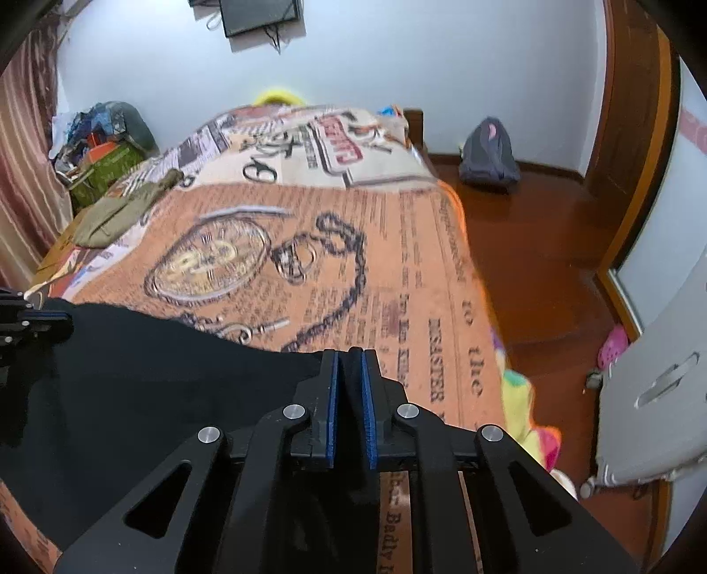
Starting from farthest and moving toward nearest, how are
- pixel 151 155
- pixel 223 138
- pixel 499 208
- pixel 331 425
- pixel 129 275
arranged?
pixel 151 155 > pixel 499 208 > pixel 223 138 > pixel 129 275 > pixel 331 425

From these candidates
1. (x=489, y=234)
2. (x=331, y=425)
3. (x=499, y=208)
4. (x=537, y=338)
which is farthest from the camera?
(x=499, y=208)

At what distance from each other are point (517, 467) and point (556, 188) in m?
1.986

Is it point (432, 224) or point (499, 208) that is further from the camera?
point (499, 208)

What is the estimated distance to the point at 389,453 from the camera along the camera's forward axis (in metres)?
0.062

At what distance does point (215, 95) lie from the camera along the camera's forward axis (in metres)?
1.142

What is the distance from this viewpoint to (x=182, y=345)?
0.161 meters

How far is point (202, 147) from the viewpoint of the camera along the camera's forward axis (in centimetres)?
56.6

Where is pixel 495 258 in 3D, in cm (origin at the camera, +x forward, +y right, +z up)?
(95.8, 59.2, 13.7)

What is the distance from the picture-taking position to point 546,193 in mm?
1261

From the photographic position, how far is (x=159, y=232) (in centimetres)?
29.1

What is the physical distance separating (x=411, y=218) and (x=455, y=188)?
1213 millimetres

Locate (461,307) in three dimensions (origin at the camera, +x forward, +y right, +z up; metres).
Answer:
(0.209, 0.094, -0.012)

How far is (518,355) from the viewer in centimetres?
70.2

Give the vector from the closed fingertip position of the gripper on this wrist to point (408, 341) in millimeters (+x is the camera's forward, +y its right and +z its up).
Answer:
(63, 45, 1)

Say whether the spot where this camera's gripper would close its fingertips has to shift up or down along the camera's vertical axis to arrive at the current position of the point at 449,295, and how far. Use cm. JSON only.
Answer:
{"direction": "up", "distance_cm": 3.5}

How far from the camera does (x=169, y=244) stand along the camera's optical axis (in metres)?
0.271

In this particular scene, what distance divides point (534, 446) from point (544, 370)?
0.679 metres

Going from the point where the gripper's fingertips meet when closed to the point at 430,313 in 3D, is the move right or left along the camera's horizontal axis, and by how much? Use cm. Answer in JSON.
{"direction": "right", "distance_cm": 6.5}

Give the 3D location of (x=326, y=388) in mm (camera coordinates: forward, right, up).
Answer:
(88, -7, -32)

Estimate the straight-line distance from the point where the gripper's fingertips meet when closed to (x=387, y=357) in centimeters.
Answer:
6.3

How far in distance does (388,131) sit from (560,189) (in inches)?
65.38

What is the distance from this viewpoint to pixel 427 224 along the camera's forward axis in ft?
0.926

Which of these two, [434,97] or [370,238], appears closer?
[370,238]

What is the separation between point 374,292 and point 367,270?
2.7 cm

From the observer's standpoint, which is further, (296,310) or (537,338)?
(537,338)

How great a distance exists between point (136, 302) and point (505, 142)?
1645mm
